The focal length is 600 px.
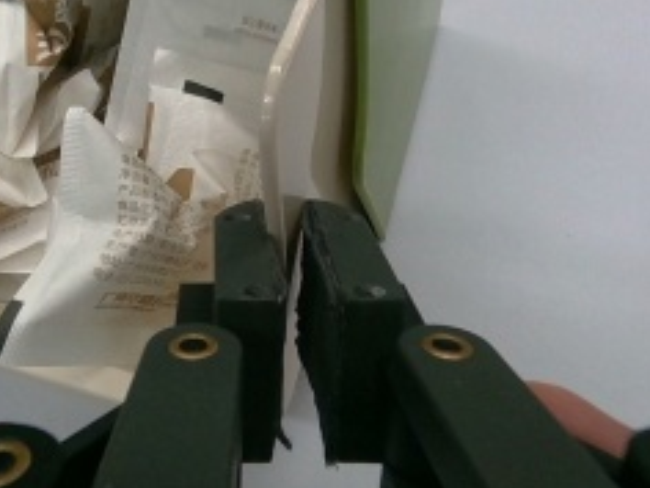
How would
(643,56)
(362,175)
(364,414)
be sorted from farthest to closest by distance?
1. (643,56)
2. (362,175)
3. (364,414)

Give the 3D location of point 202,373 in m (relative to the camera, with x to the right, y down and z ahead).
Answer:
(-0.013, 0.014, 0.065)

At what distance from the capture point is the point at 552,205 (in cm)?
20.3

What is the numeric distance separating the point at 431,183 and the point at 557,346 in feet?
0.216

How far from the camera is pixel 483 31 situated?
0.255 meters

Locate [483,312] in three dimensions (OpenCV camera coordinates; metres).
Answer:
(0.045, 0.020, 0.183)

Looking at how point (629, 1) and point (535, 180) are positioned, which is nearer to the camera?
point (535, 180)

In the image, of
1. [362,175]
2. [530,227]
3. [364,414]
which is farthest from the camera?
[530,227]

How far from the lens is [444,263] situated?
0.193 m

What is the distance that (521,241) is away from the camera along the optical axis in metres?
0.196

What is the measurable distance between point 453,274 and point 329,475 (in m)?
0.070

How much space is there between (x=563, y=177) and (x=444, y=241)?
0.152 feet

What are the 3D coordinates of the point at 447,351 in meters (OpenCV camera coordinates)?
(0.014, 0.013, 0.074)

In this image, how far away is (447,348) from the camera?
0.075 metres

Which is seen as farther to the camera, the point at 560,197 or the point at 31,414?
the point at 560,197

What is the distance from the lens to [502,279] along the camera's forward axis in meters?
0.188

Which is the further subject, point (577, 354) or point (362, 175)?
point (577, 354)

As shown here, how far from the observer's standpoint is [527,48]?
0.808ft

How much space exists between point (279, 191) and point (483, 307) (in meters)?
0.114

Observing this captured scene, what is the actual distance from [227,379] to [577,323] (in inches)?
5.51

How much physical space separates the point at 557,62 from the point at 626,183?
6.2 centimetres

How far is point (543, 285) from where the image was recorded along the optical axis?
0.187 meters

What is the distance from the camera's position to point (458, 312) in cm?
18.3
